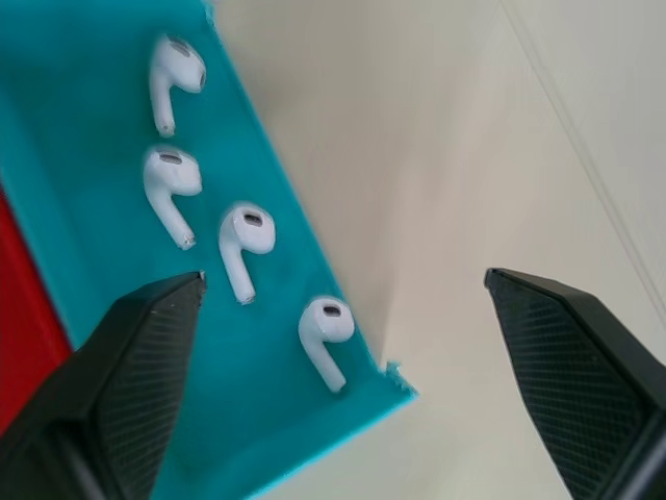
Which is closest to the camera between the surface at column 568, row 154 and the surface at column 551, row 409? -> The nearer one is the surface at column 551, row 409.
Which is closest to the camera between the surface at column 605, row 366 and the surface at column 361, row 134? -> The nearer one is the surface at column 605, row 366.
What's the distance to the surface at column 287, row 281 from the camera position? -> The camera is 7.2 in from the surface at column 287, row 281.
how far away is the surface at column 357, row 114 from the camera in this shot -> Depth: 8.0 in.
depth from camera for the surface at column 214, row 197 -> Its depth is about 7.2 in.
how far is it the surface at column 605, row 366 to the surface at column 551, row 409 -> They're about 0.7 in apart.
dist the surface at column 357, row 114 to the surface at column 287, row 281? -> roughly 3.6 in
